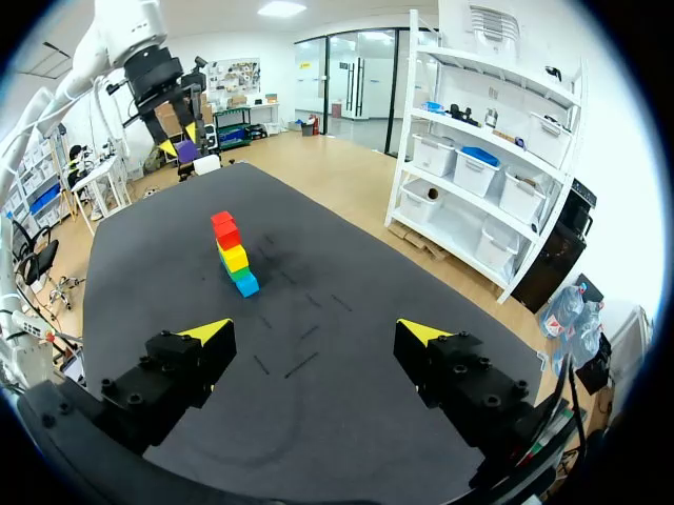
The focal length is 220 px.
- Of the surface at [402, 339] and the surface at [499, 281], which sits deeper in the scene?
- the surface at [499, 281]
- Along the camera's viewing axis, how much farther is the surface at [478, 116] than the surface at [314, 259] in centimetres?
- 71.0 cm
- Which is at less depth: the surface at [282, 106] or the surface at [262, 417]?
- the surface at [262, 417]
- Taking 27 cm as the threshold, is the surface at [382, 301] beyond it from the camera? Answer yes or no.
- yes
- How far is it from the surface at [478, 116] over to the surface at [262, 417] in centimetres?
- 195.3 cm
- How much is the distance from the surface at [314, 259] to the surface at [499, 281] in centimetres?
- 139.2 cm
